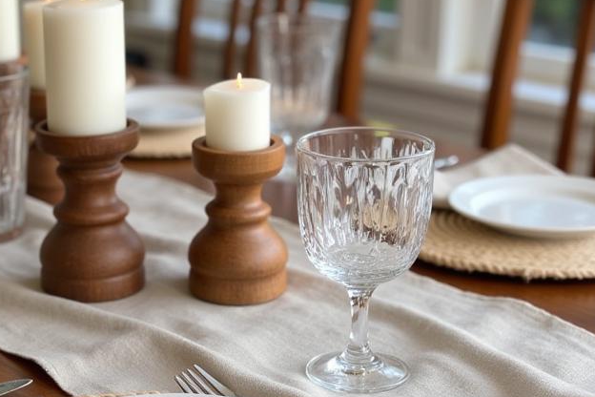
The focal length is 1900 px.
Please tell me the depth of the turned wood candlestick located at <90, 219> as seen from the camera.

157.5 cm

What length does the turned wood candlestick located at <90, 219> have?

13.7 cm

